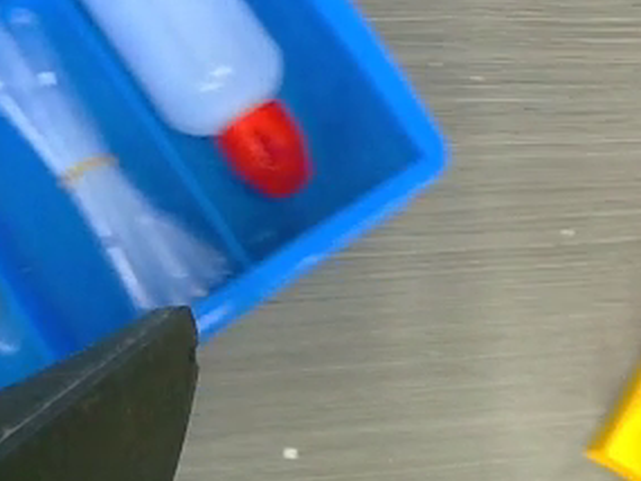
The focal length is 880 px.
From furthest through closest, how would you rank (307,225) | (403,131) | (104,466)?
1. (307,225)
2. (403,131)
3. (104,466)

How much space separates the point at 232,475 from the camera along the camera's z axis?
1.355 feet

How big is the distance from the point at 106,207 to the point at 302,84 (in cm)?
10.4

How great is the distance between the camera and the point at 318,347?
0.423 m

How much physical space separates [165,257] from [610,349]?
21.9cm

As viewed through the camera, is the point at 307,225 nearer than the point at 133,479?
No

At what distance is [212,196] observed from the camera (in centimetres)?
42.2

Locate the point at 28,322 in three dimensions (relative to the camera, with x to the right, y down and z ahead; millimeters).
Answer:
(-120, 34, 385)

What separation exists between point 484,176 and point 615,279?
0.085 meters

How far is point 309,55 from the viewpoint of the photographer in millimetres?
393

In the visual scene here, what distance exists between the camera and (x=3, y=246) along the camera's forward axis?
0.419 meters

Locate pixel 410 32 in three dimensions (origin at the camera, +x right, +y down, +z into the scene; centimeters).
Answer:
(4.6, -10.6, 44.8)

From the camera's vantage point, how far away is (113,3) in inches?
15.17

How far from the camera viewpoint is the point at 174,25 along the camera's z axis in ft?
1.258

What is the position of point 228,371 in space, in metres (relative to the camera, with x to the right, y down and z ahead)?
(-0.042, 0.061, 0.420)

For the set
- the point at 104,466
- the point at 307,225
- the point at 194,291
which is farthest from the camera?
the point at 307,225

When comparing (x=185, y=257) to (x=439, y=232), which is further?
(x=439, y=232)

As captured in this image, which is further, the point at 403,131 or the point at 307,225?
the point at 307,225

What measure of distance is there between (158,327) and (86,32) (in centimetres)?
28.1

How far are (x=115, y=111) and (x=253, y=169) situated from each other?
0.071m

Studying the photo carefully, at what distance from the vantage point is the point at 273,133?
15.36 inches

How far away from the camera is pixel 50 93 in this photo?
15.93 inches

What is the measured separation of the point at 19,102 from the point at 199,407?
15.7cm
